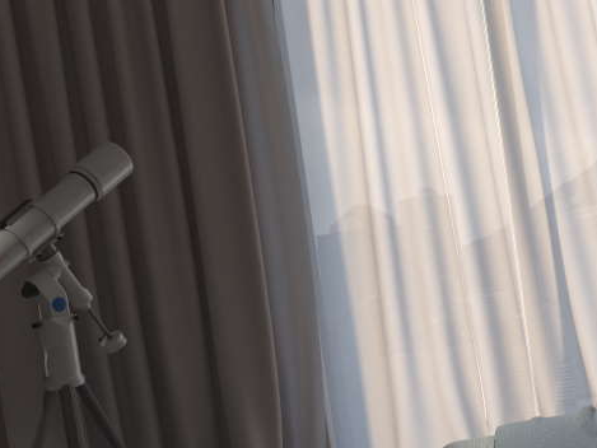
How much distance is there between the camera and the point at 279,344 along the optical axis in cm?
399

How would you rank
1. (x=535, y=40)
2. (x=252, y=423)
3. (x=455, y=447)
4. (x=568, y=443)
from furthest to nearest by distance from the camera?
(x=535, y=40), (x=252, y=423), (x=455, y=447), (x=568, y=443)

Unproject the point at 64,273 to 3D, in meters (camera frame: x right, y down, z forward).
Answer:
(-0.63, 0.13, 3.33)

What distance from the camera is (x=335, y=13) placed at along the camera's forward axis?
3.98 m

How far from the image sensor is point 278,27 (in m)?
4.00

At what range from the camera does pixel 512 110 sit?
4039mm

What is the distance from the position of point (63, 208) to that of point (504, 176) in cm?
161

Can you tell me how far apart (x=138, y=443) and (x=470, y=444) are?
64.9 inches

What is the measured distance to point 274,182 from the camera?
155 inches

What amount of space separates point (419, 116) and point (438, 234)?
43 centimetres

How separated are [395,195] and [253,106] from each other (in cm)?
58

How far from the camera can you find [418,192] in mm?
4058

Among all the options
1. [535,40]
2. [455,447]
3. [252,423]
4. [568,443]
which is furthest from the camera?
[535,40]

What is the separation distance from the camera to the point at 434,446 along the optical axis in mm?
4083

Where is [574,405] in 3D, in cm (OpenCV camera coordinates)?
(102, 68, 409)

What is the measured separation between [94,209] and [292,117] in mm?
718

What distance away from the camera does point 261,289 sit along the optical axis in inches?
152

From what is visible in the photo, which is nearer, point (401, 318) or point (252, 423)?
point (252, 423)

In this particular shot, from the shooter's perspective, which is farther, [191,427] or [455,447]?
[191,427]

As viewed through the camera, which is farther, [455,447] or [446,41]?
[446,41]

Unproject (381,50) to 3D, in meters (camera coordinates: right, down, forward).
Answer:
(0.29, -0.62, 4.01)

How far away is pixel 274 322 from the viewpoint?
13.1 ft

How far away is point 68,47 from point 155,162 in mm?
475
